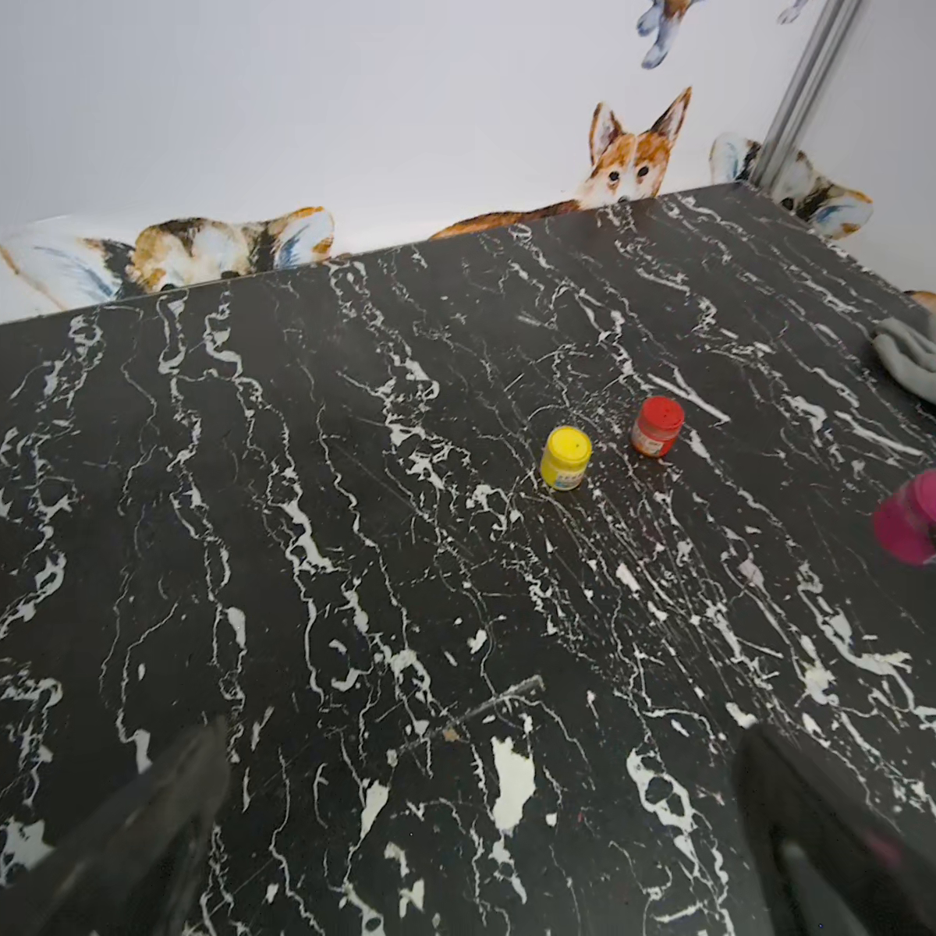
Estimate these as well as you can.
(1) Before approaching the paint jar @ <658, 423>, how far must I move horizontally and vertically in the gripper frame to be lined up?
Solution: right by 5.3 inches, down by 2.9 inches
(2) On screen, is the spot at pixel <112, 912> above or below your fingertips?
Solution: below
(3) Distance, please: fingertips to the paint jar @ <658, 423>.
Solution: 13.5 inches
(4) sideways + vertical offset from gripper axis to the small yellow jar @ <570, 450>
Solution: right by 2.4 inches, down by 3.1 inches
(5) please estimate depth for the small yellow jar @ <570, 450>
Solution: 14.9 inches
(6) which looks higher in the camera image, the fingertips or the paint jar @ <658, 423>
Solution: the paint jar @ <658, 423>
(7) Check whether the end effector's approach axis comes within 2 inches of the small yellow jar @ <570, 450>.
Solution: no
